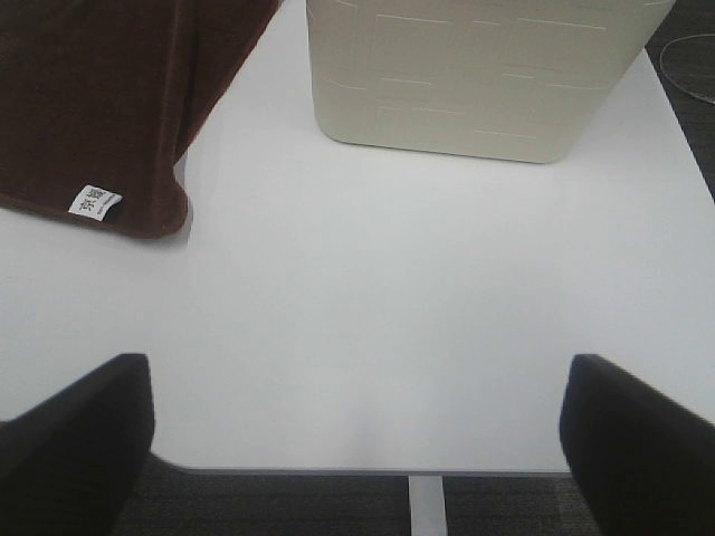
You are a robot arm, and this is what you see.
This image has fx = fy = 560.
Need the closer of pixel (x=155, y=273) and pixel (x=1, y=450) to the camera.
Pixel (x=1, y=450) is the nearer one.

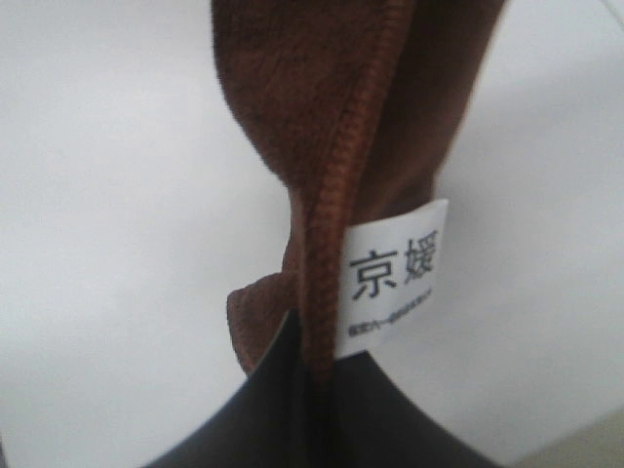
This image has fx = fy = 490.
Need the closer of pixel (x=524, y=17) and pixel (x=90, y=140) to the camera.
Pixel (x=90, y=140) is the nearer one.

